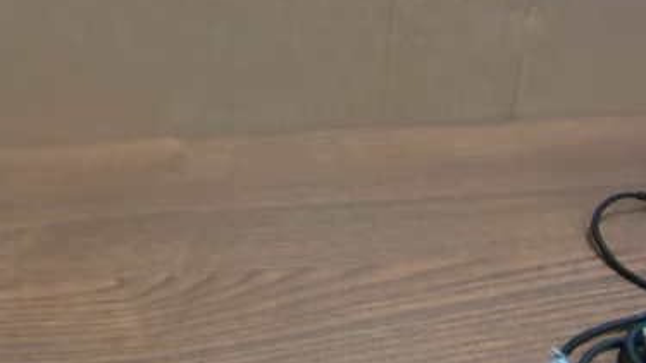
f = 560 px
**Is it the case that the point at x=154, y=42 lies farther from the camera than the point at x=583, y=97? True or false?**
false

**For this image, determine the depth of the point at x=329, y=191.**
50.7 centimetres

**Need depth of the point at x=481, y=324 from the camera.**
35.9 centimetres

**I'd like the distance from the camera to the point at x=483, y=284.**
39.5 centimetres

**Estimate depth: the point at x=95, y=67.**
57.1 centimetres

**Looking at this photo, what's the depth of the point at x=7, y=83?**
56.4 centimetres

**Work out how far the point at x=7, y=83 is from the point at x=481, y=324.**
51.7 centimetres

